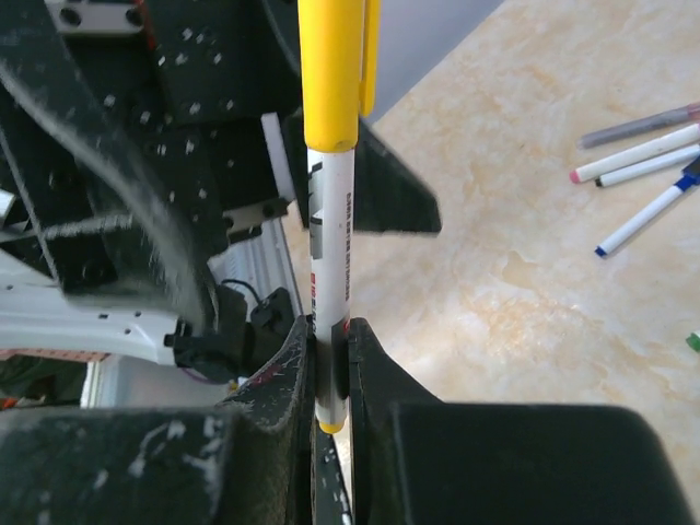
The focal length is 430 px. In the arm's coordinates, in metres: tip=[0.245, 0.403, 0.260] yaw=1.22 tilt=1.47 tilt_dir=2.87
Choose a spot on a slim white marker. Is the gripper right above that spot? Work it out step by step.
Slim white marker: pixel (686, 136)
Going straight down, the gripper lands at: (339, 324)
Offset right in the picture ≈ 0.155 m
Offset up in the picture ≈ 0.192 m
Picture right, in the arm's axes = (cos(yaw), sin(yaw)) = (cos(1.22), sin(1.22)) = (0.344, 0.939)
Picture up, in the arm's axes = (-sin(yaw), cos(yaw)) = (-0.939, 0.344)
Move = offset right * picture right + offset up * picture up = 0.155 * (0.344, 0.939) + 0.192 * (-0.939, 0.344) = (-0.127, 0.212) m
Target = tip + move = (0.245, 0.403) + (-0.127, 0.212) = (0.118, 0.615) m
Length of the move = sqrt((-0.127)^2 + 0.212^2) = 0.247 m
Lined up (within 0.02 m)? 0.247 >= 0.02, so no
